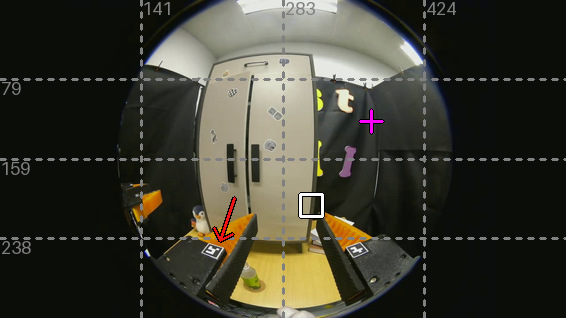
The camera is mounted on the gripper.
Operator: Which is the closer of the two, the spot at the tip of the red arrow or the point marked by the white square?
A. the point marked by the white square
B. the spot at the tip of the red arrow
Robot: B
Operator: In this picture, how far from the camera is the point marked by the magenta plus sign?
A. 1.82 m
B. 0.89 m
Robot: B
